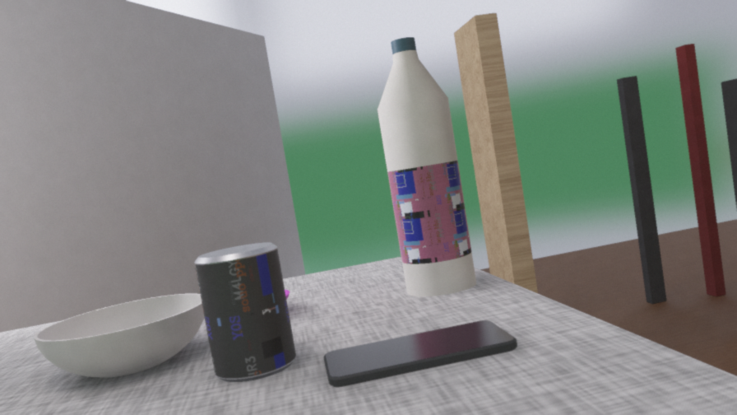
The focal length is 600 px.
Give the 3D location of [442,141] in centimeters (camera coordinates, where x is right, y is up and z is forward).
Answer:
(8.8, 7.8, 70.5)

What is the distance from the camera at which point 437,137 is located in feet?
2.300

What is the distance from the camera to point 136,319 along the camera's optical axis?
0.698 metres

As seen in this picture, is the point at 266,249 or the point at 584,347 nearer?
the point at 584,347

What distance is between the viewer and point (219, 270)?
1.645 ft

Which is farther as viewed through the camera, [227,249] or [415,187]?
[415,187]

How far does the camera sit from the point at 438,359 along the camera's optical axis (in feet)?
1.538

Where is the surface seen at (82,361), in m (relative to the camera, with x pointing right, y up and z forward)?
(-0.264, -0.142, 0.550)

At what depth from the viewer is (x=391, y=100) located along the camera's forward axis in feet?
2.321

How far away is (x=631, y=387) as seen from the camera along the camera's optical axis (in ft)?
1.234

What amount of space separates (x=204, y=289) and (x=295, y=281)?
468 millimetres

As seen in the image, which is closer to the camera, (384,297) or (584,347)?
(584,347)

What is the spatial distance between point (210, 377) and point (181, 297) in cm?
18.1

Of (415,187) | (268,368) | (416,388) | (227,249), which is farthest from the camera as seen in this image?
(415,187)

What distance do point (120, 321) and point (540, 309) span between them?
470 millimetres

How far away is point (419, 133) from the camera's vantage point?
0.697m

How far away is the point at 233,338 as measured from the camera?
1.657 ft

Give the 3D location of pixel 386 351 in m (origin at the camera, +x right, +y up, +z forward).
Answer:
(0.015, -0.122, 0.504)

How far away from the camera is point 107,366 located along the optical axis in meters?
0.557

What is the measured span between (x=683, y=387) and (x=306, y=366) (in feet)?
0.972

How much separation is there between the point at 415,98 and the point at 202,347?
1.209 feet

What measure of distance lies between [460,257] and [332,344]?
8.29 inches

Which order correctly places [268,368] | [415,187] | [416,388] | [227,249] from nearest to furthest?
[416,388] < [268,368] < [227,249] < [415,187]
